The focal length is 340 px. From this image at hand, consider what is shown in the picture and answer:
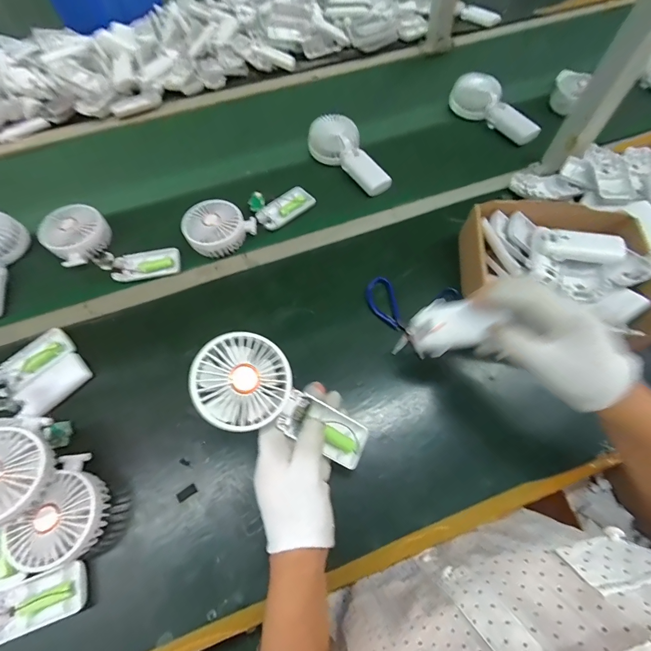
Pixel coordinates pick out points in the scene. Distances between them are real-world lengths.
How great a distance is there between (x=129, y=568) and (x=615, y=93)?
2.737 feet

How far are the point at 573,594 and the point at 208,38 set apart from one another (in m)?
1.001

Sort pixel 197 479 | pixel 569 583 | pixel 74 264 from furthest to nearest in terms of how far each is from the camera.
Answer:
1. pixel 74 264
2. pixel 197 479
3. pixel 569 583

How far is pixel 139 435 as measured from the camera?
1.398ft

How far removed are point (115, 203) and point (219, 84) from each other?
1.093 ft

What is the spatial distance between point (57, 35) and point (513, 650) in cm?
122.5

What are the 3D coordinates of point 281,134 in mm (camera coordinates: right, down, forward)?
(-85, -368, 659)

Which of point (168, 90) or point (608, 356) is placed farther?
point (168, 90)

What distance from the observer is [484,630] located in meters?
0.220

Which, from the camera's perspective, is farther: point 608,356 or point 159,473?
point 159,473

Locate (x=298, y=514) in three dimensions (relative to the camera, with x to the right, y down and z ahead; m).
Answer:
(-0.023, 0.162, 0.294)

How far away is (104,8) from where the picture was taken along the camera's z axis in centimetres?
191.2

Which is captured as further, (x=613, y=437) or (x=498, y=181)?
(x=498, y=181)

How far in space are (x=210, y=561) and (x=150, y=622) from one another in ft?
0.236

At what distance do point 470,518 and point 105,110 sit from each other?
0.922m

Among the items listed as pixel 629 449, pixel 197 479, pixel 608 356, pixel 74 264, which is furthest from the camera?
pixel 74 264

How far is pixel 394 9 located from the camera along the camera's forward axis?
0.776m

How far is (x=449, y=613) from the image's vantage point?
24.1 centimetres

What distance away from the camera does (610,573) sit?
22.1 cm

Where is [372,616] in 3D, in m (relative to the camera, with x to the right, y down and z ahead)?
(0.040, 0.252, 0.296)

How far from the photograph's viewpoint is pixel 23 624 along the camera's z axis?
338 millimetres

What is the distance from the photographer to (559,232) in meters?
0.447

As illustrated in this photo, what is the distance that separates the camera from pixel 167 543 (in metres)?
0.368
